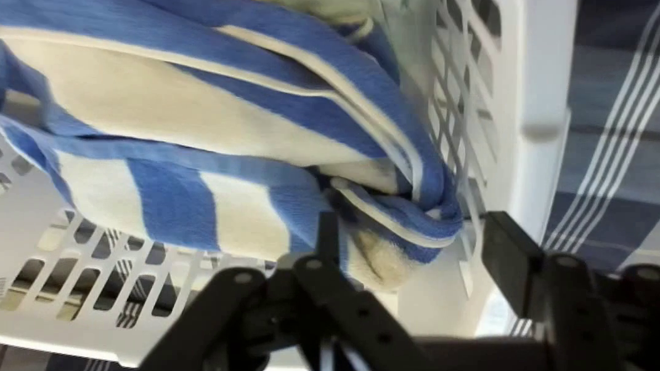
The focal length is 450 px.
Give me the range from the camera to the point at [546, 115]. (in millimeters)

154 mm.

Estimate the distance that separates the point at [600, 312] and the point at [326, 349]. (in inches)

2 in.

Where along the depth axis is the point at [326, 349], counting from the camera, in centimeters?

10 cm.

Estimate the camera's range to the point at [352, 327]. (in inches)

4 in.

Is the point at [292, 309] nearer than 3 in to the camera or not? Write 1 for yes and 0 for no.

0

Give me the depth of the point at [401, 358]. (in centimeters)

8 cm.

